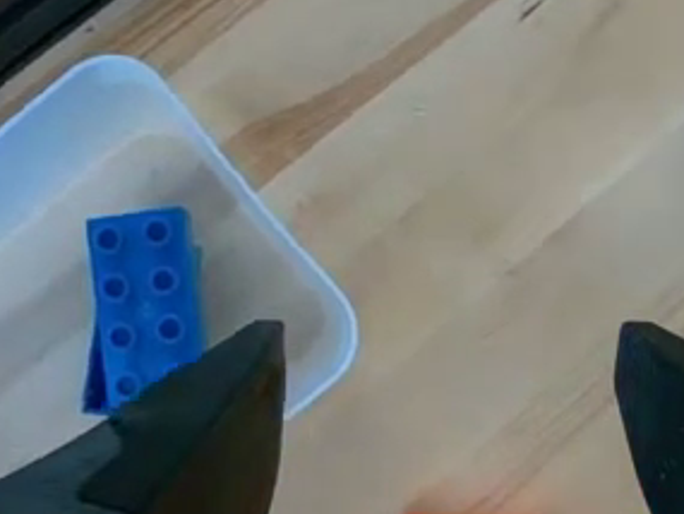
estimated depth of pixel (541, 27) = 307 millimetres
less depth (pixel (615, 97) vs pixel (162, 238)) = pixel (162, 238)
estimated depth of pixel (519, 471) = 304 millimetres
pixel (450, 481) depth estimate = 304 millimetres
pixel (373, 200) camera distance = 305 millimetres
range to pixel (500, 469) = 304 millimetres
